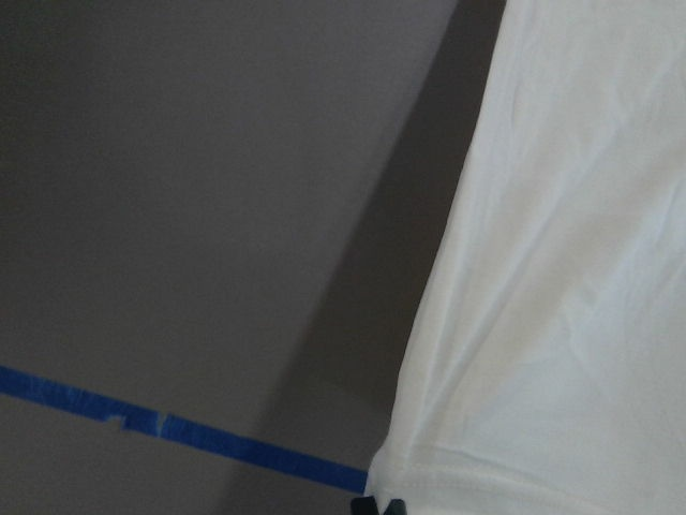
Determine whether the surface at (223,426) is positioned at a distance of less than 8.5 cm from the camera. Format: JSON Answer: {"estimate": false}
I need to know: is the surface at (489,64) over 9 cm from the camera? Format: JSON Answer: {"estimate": true}
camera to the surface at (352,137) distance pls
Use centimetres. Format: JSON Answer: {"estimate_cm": 20.4}
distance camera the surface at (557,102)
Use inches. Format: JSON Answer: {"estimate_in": 8.7}
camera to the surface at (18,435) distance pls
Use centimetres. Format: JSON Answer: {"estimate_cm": 18.7}
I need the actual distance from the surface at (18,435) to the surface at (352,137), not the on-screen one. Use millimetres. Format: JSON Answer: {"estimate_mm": 172}
